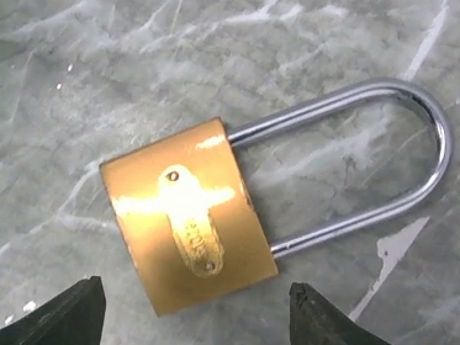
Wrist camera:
the brass padlock width across = 48 millimetres.
physical length of the brass padlock = 116 millimetres.
